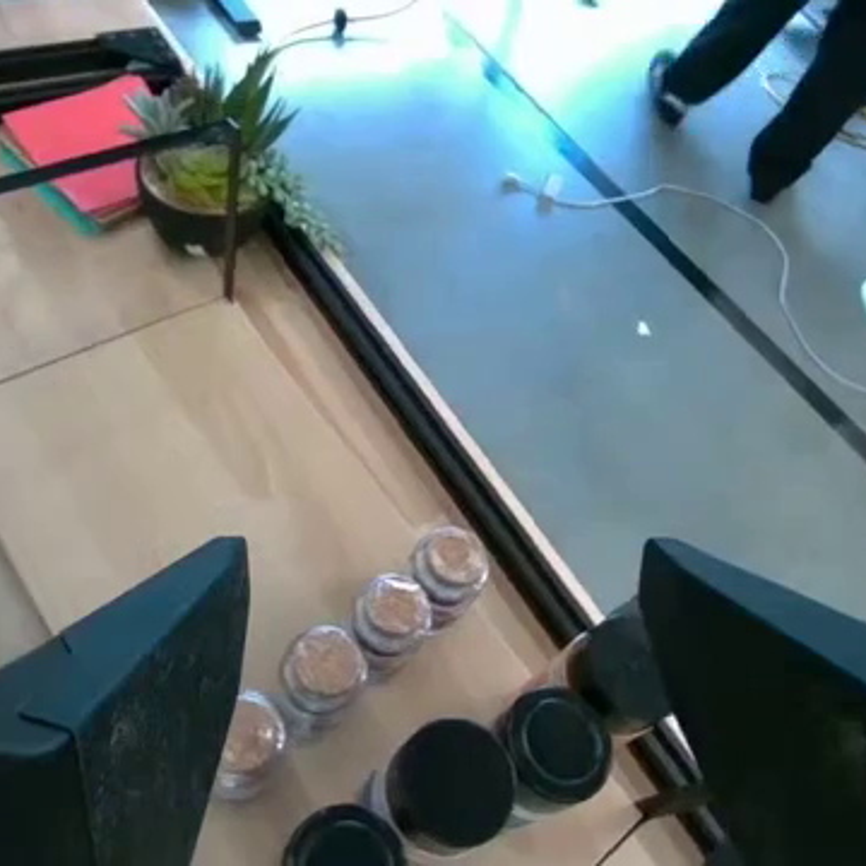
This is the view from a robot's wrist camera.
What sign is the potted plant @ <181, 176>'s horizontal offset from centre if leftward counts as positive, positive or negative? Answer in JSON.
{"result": "positive"}

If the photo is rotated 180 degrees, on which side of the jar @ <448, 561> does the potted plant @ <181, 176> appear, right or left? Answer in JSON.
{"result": "right"}

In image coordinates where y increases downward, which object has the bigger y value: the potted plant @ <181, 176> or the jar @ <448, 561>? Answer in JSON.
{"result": "the jar"}

